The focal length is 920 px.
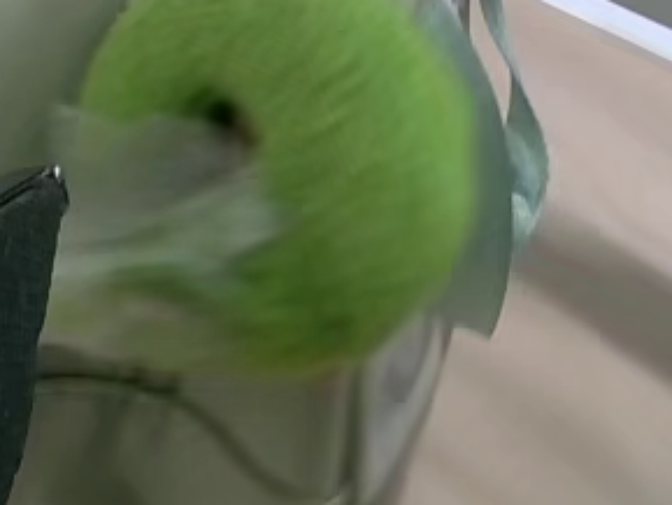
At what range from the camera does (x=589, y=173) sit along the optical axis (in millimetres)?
509

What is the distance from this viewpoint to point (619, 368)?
380 mm

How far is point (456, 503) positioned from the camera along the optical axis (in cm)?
30.0

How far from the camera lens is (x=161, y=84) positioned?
12.2cm

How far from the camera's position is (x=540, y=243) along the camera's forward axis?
17.16 inches

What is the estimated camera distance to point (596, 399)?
362mm

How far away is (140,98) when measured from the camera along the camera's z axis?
4.85 inches

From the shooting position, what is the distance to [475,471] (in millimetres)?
314
